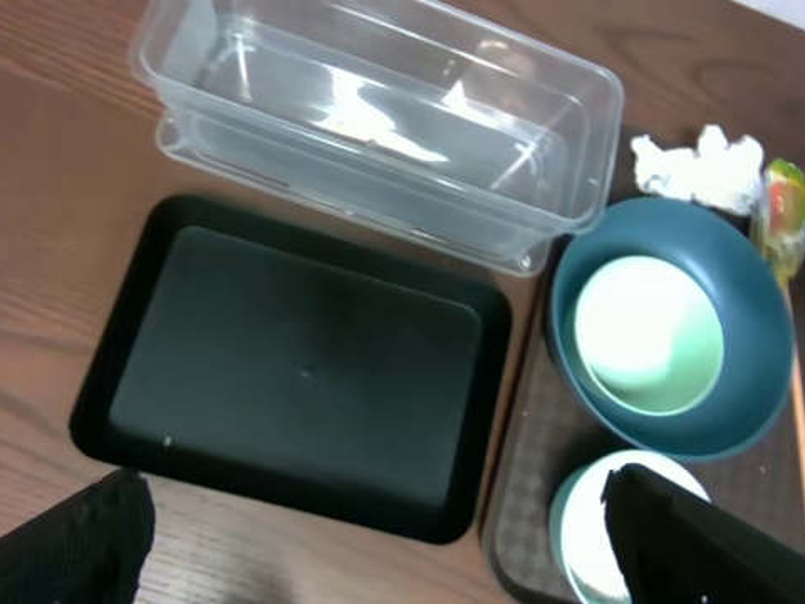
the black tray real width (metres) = 0.196
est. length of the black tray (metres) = 0.281
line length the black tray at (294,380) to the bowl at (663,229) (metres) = 0.327
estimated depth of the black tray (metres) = 0.398
